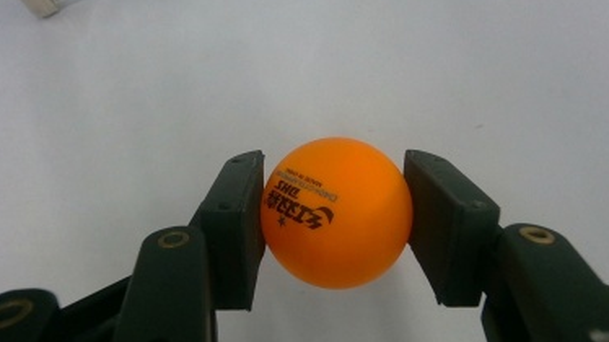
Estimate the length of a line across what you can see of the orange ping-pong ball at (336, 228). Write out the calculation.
Real size ≈ 4.0 cm
Endpoints: (336, 139), (336, 287)
Apparent size = 287 − 139 = 148 px
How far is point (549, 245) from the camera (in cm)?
6.8
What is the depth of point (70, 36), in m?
0.17
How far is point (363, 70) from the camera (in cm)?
15.6
